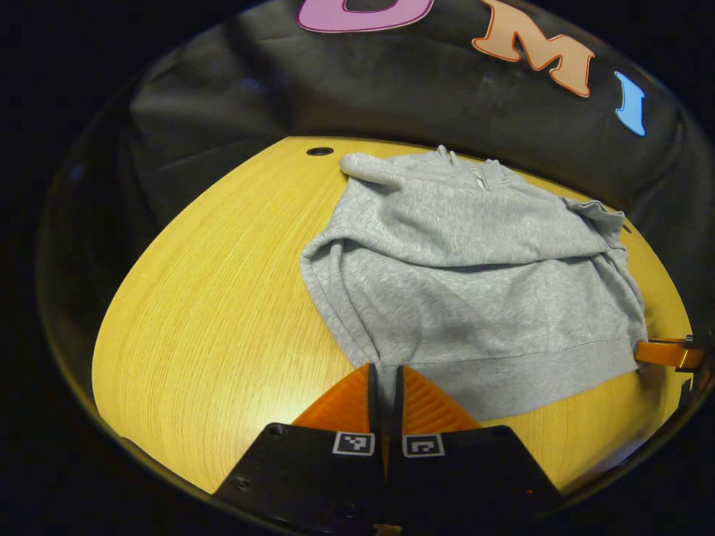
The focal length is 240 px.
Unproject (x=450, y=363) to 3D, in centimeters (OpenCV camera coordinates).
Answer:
(6.1, 7.5, 14.2)

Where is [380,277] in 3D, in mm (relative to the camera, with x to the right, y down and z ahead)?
(18, 8, 187)

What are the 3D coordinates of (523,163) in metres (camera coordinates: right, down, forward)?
(0.380, -0.288, 0.412)

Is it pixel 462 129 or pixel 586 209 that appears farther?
pixel 462 129

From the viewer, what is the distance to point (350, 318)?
0.541ft

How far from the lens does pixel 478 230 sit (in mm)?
208

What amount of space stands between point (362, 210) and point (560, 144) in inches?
20.57

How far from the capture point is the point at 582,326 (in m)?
0.146

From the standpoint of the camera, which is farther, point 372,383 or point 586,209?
point 586,209

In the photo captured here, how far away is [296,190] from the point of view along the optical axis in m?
0.308

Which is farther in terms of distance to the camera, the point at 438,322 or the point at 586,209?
the point at 586,209

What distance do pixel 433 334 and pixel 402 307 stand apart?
1.27 inches

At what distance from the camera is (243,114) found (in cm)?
39.9

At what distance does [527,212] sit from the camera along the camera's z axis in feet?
0.721

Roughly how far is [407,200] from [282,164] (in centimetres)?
28.2

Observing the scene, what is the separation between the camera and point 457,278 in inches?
7.62

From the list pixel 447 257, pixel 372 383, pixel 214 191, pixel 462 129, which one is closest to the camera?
pixel 372 383

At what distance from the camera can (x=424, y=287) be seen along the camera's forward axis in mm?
175

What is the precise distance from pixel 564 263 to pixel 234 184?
1.586ft

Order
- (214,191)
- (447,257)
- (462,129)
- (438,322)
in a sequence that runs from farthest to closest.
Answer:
(462,129) → (214,191) → (447,257) → (438,322)

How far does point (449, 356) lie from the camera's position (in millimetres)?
146

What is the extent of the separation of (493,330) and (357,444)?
5.52 inches

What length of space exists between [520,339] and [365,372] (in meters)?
0.124
